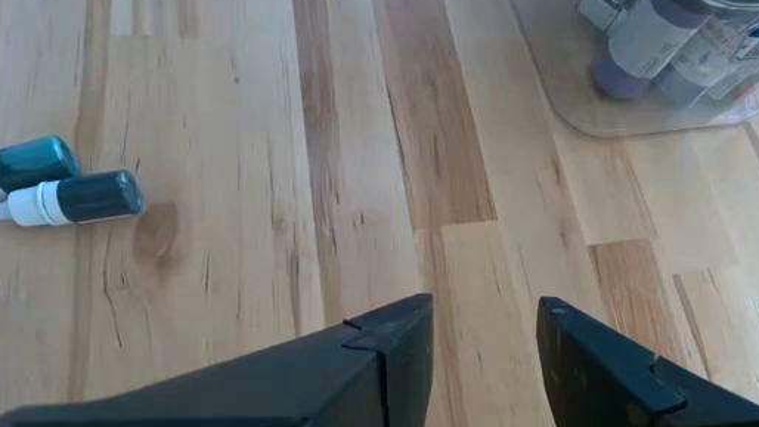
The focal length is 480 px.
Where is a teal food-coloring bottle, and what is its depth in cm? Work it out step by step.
Position in the image: (25, 164)
Edges: (9, 146), (22, 188)
Size in pixels = sqrt((22 - 9)^2 + (188 - 146)^2) = 44 px
True size: about 1.8 cm
Depth = focal length * true size / size in pixels = 480 * 1.8 / 44 = 19.6 cm
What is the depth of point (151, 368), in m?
0.187
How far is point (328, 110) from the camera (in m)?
0.247
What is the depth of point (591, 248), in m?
0.249
